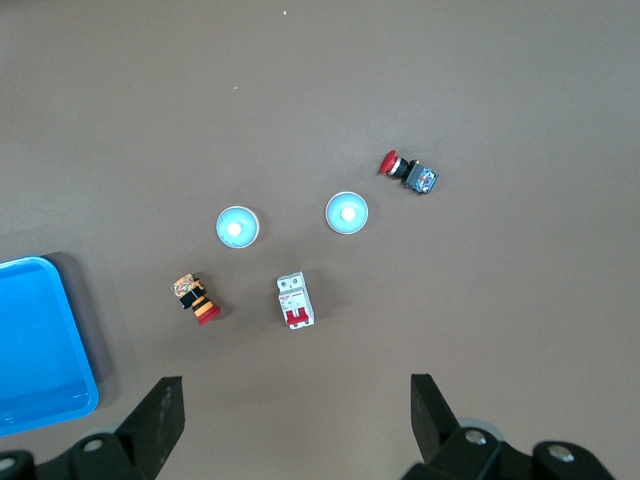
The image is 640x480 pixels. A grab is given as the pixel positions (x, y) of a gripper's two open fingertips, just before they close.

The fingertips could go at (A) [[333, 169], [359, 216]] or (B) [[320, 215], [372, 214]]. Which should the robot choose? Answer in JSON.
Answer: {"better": "B", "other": "finger_hits_object"}

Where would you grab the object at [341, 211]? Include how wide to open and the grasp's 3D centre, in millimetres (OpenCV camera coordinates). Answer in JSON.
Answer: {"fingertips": [[328, 233], [364, 191]], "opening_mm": 82, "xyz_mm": [36, -43, 582]}

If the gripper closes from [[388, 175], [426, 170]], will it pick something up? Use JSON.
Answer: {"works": false, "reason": "too_narrow"}

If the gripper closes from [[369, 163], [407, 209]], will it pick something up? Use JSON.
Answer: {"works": false, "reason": "slips"}

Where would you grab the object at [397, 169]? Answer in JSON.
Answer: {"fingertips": [[397, 189], [416, 155]]}

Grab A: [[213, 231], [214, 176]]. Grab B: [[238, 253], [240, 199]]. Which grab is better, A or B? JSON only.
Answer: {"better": "B", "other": "slips"}

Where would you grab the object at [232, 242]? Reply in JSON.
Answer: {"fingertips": [[228, 201], [250, 251]]}

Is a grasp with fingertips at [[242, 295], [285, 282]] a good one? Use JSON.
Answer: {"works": false, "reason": "slips"}

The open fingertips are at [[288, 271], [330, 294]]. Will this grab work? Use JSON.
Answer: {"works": false, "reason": "slips"}

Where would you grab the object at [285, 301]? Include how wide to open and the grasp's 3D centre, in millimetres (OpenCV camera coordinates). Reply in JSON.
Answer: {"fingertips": [[277, 304], [315, 294]], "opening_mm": 59, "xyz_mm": [-38, 86, 571]}

